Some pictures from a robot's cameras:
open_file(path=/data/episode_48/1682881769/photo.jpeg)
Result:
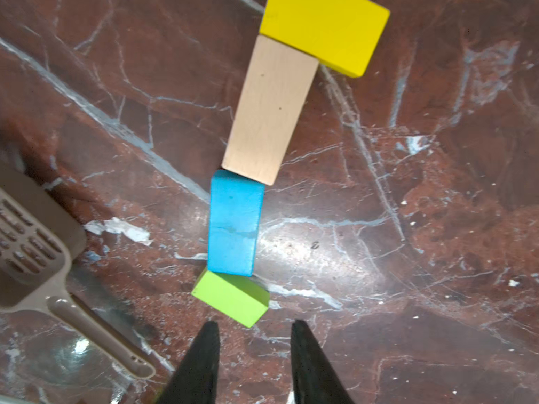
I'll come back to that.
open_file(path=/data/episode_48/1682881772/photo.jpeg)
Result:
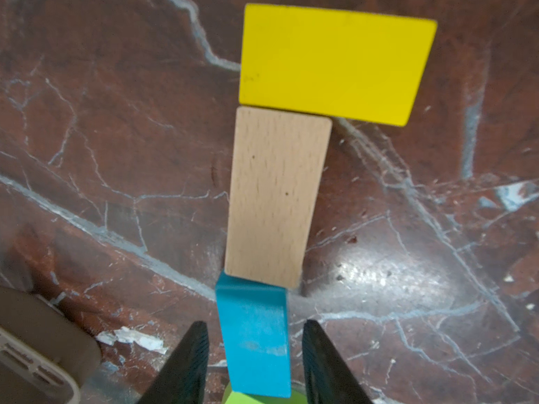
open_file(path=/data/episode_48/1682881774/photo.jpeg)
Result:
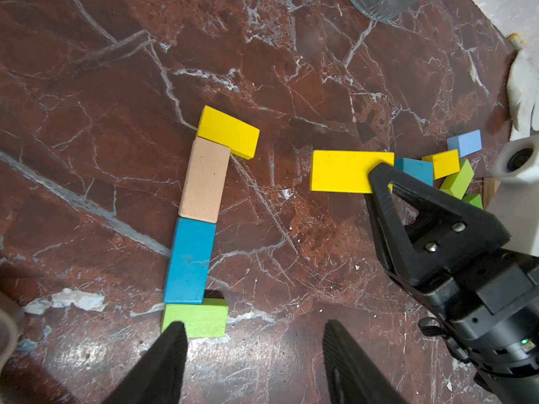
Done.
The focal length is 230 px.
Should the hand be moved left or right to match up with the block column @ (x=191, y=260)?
left
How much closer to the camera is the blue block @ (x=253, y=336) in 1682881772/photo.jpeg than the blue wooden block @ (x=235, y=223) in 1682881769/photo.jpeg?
3.6 centimeters
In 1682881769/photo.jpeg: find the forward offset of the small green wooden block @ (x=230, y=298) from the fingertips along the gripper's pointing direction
5.2 centimeters
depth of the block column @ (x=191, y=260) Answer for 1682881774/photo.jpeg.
18.1 centimeters
